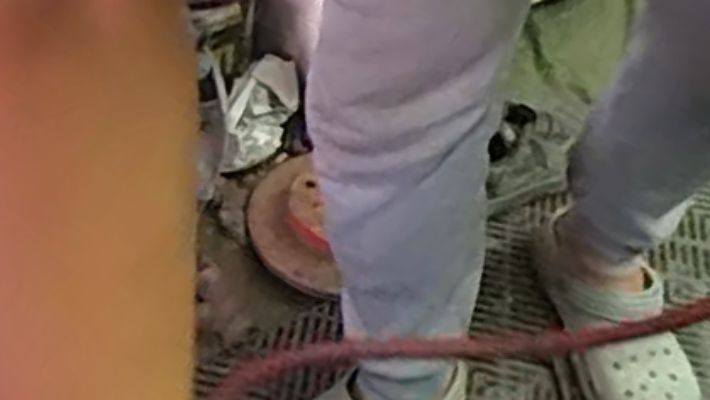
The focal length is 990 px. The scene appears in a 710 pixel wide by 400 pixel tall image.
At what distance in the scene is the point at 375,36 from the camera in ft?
2.07

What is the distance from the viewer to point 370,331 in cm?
95.0

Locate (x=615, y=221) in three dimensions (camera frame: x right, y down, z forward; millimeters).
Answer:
(267, 20, 1077)

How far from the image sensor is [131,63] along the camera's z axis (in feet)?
0.94

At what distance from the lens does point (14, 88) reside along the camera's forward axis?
264 mm

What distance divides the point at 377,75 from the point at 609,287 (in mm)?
563

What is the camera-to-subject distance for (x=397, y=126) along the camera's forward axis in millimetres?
671

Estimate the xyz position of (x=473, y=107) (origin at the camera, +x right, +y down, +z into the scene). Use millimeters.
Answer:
(82, -66, 710)

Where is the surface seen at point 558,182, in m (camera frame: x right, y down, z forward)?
(0.247, -0.024, 1.268)

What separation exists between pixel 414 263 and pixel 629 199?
0.938 feet

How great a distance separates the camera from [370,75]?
25.36 inches

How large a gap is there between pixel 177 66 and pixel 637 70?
63.0cm

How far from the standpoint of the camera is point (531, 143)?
1265 mm

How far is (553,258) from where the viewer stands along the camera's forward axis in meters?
1.14

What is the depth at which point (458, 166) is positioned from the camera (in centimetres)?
78.2

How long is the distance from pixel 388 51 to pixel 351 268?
28.3 cm
